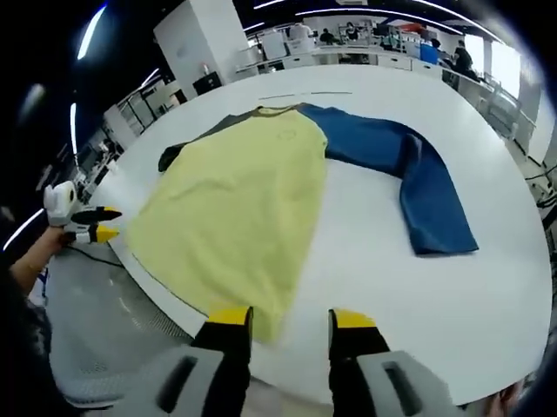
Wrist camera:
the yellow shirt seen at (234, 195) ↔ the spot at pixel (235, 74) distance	2917 millimetres
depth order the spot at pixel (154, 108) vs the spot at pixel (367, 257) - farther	the spot at pixel (154, 108)
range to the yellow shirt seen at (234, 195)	234 millimetres
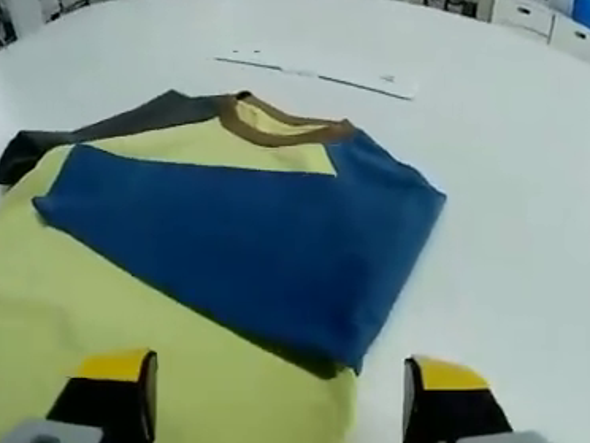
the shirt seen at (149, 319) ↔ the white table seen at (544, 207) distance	317 millimetres
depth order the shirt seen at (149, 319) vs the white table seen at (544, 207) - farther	the white table
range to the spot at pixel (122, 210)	234 millimetres
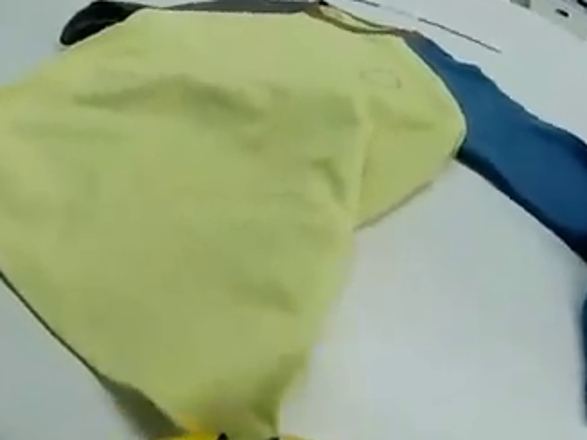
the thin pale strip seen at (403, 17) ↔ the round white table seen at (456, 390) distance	450 millimetres
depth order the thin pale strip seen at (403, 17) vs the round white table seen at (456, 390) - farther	the thin pale strip
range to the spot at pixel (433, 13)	467 millimetres
